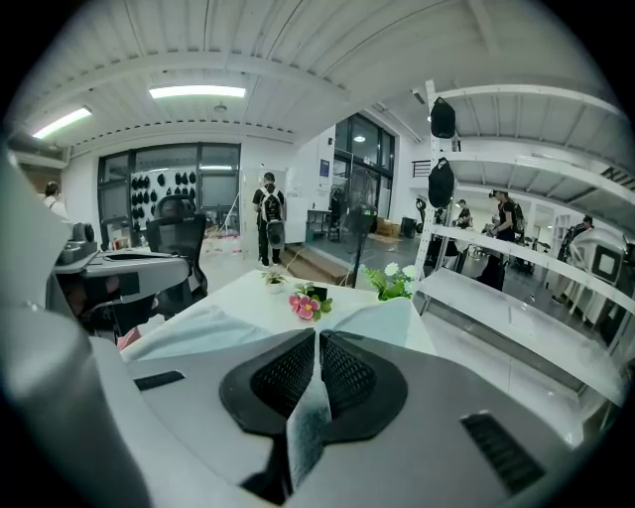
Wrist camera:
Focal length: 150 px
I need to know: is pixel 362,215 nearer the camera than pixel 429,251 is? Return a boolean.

True

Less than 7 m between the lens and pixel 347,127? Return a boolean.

True

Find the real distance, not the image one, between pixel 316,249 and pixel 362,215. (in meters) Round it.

About 1.8 m.

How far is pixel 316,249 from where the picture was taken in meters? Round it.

About 3.0 m.

